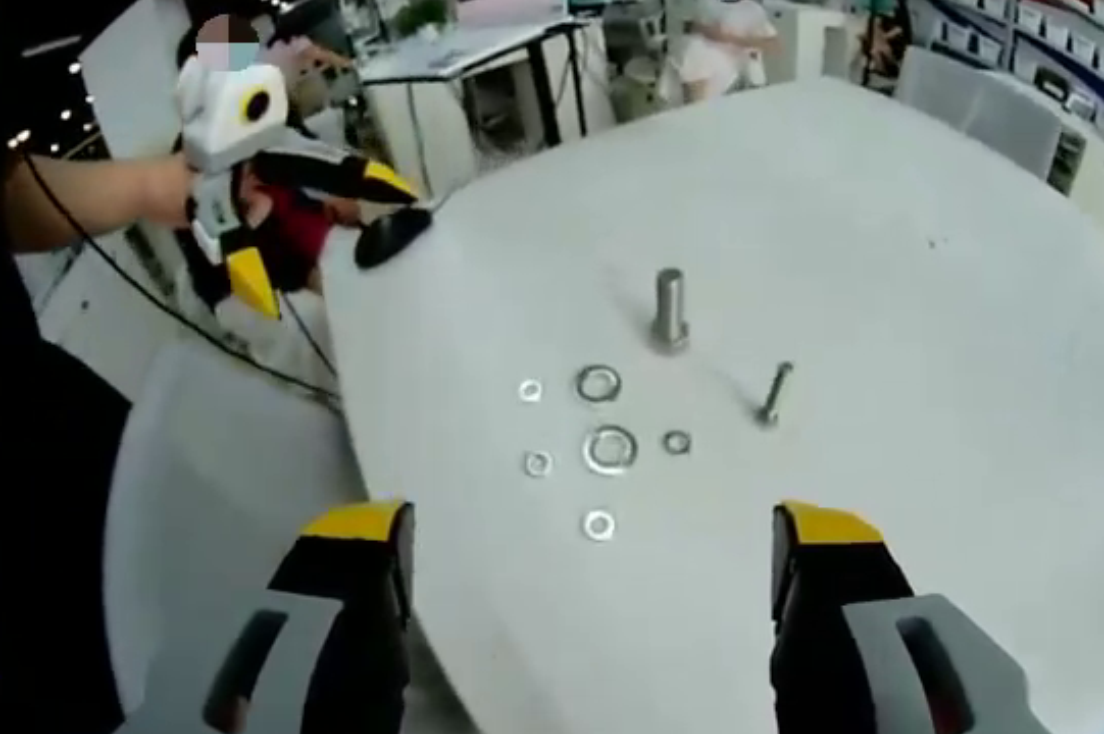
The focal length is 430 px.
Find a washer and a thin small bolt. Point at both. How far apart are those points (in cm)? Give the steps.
Washer: at (609, 445), depth: about 27.3 cm
Thin small bolt: at (768, 414), depth: about 25.6 cm
Offset in the image plane: about 10.5 cm
Depth offset = 27.3 - 25.6 = 1.7 cm
Distance = sqrt(offset in the image plane^2 + depth offset^2) = sqrt(10.5^2 + 1.7^2) = 10.6 cm
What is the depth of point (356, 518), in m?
0.09
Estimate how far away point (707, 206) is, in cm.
44.9
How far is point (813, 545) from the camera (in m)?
0.08
